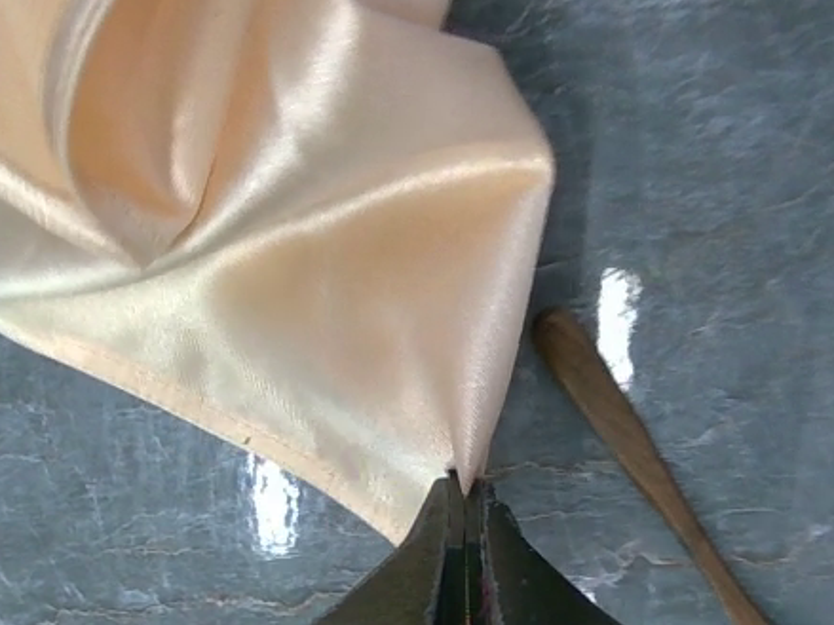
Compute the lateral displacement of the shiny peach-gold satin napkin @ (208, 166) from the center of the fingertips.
left 5.6 cm
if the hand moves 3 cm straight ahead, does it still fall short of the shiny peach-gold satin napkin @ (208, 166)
yes
